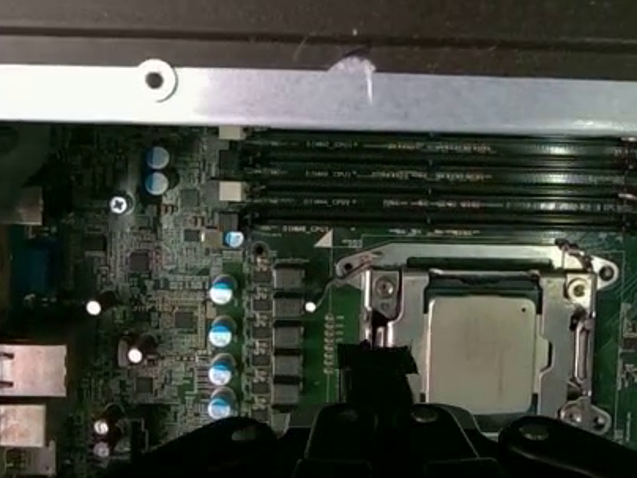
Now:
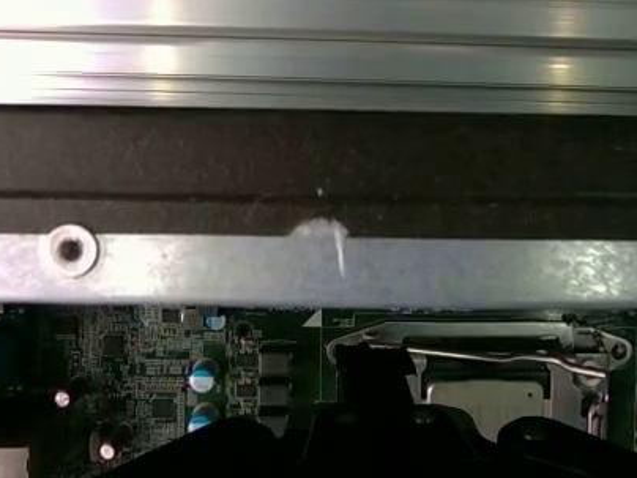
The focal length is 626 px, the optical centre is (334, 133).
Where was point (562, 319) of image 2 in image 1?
[554, 243]
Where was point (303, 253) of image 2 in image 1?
[339, 84]
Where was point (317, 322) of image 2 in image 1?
[328, 242]
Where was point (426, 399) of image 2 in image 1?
[428, 313]
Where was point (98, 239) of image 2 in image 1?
[176, 71]
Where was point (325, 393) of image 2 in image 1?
[335, 308]
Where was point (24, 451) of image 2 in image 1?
[62, 349]
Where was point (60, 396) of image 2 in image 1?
[92, 305]
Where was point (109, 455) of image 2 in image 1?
[136, 359]
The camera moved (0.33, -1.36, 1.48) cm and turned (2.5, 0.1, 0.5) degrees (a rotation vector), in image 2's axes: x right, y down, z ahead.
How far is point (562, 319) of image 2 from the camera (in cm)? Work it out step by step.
In image 1: (554, 243)
Lens distortion: small
Corrected for the turn = (554, 243) rotated by (-2.5, -0.1, -0.5) degrees = (556, 269)
Disparity in y = 269 - 319 = -50 px
Pixels from centre = 269 - 133 = 136 px
Depth = (focal length * move down - pixels from centre * move ahead) / disparity = (626 * (-1.36) - 136 * 1.48) / (-50) = (-851.36 - 201.28) / (-50) = -1052.64 / (-50) = 21.1 cm
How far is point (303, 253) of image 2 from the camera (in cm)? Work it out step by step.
In image 1: (339, 84)
Lens distortion: small
Corrected for the turn = (339, 84) rotated by (-2.5, -0.1, -0.5) degrees = (338, 111)
Disparity in y = 111 - 253 = -142 px
Pixels from centre = 111 - 133 = -22 px
Depth = (focal length * move down - pixels from centre * move ahead) / disparity = (626 * (-1.36) - (-22) * 1.48) / (-142) = (-851.36 - (-32.56)) / (-142) = -818.8 / (-142) = 5.8 cm
